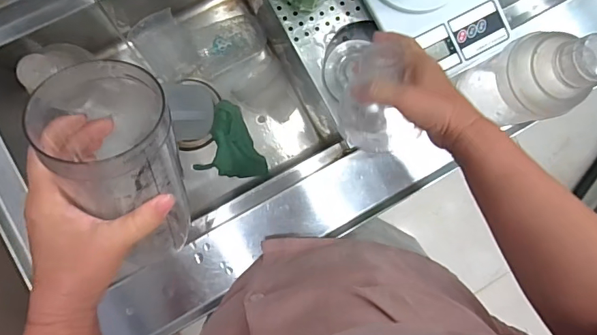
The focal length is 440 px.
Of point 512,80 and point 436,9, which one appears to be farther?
point 436,9

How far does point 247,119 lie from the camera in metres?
0.726

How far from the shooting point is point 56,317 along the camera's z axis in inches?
12.45

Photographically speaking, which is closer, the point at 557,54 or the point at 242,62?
the point at 557,54

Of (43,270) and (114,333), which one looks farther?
(114,333)

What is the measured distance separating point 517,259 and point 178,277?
35.5 cm

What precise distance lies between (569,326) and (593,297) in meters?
0.031

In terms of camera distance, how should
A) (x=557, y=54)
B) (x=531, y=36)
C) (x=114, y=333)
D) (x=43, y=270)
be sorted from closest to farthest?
1. (x=43, y=270)
2. (x=557, y=54)
3. (x=531, y=36)
4. (x=114, y=333)

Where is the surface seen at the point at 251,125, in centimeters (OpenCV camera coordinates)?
(-7.5, -7.1, 72.7)

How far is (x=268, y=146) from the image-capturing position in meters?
0.733

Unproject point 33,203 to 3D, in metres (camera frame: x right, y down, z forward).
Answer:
(-0.184, 0.024, 0.320)

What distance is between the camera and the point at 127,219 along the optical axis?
1.062ft

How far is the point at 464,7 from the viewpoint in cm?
53.2

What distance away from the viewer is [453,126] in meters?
0.374

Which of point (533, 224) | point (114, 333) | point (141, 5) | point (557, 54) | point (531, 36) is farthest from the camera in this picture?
point (141, 5)

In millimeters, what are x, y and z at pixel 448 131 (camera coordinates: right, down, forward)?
(130, -32, 378)

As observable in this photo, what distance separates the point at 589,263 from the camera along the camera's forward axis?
31.9 cm

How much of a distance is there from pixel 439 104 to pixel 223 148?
38.8 centimetres

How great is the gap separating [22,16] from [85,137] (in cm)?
34.2

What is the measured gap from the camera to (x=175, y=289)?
1.702ft

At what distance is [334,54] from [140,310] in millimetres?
368

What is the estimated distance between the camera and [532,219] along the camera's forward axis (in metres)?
0.350

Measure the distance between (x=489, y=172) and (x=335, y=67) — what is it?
9.51 inches
